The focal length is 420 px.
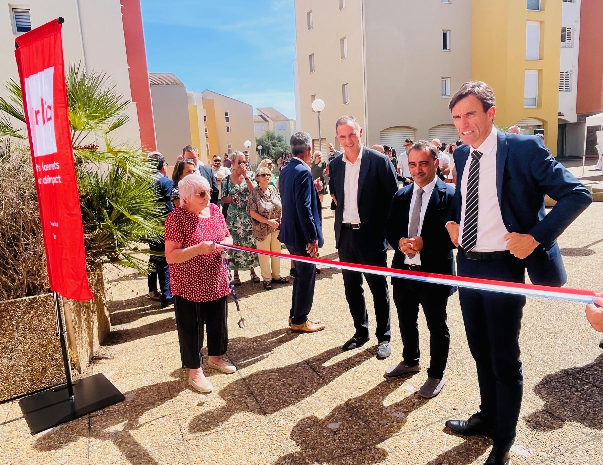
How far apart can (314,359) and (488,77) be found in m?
28.2

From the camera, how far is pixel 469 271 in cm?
231

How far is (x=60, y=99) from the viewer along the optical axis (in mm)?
2658

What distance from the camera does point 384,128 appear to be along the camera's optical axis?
2523 cm

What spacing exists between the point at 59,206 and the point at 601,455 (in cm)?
358

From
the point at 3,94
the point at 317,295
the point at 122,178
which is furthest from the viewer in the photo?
the point at 3,94

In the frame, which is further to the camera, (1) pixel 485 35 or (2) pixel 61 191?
(1) pixel 485 35

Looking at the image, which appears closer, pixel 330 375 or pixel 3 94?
pixel 330 375

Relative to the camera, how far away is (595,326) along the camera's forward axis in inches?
59.6

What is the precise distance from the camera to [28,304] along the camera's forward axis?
3.34 meters

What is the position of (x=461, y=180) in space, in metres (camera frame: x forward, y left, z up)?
(2.40, -0.91, 0.29)

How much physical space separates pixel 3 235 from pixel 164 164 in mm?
2701

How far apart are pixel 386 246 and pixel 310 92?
29.1 m

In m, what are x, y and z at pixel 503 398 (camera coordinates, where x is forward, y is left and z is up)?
(2.21, -1.06, -0.87)

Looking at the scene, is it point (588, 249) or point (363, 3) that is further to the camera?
point (363, 3)

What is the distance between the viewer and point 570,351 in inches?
139

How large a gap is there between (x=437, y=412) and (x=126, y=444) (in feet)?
6.82

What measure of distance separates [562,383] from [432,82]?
25559mm

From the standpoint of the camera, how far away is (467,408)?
2.87 metres

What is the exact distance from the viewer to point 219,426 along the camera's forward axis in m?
2.88

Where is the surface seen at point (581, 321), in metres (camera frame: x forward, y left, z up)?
(4.08, -2.72, -0.87)

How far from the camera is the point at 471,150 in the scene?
2.29 metres

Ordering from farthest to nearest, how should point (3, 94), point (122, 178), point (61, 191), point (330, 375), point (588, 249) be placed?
1. point (3, 94)
2. point (588, 249)
3. point (122, 178)
4. point (330, 375)
5. point (61, 191)
